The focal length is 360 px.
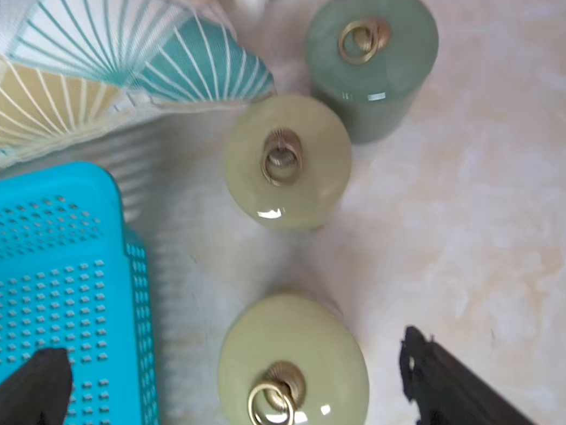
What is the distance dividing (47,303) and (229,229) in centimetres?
17.9

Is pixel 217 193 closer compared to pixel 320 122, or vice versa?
pixel 320 122

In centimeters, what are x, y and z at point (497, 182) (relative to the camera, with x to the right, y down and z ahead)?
(15.6, -2.3, 29.7)

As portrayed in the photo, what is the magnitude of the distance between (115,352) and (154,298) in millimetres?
97

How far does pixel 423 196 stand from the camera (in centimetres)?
30.0

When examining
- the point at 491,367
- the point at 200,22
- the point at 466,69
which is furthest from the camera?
the point at 466,69

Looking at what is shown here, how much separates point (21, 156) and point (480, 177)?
35.2 centimetres

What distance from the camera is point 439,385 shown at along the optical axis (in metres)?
0.094

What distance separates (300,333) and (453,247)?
0.149 meters

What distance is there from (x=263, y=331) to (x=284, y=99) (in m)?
0.130

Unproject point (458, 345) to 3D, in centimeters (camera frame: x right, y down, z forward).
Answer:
(11.8, 8.3, 28.4)

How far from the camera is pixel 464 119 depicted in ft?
1.001

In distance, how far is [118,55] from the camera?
0.678 ft

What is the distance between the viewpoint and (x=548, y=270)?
285mm

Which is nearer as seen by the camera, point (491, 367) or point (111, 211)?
point (111, 211)

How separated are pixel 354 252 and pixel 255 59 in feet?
0.512

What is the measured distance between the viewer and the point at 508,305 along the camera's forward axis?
28.4 centimetres

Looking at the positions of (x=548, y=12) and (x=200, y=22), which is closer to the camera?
(x=200, y=22)

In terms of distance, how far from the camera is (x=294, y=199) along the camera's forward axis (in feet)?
0.716

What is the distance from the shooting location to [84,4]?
0.194 metres

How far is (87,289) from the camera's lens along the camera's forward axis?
315mm

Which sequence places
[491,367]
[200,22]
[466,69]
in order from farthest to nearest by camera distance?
[466,69]
[491,367]
[200,22]

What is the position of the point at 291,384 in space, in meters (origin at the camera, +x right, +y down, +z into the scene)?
(0.002, 0.080, 0.198)
